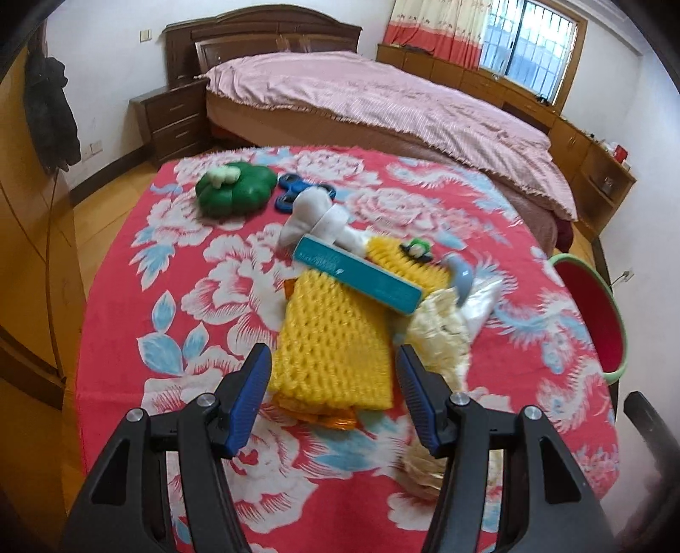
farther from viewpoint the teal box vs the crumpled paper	the teal box
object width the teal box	0.020 m
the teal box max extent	0.089 m
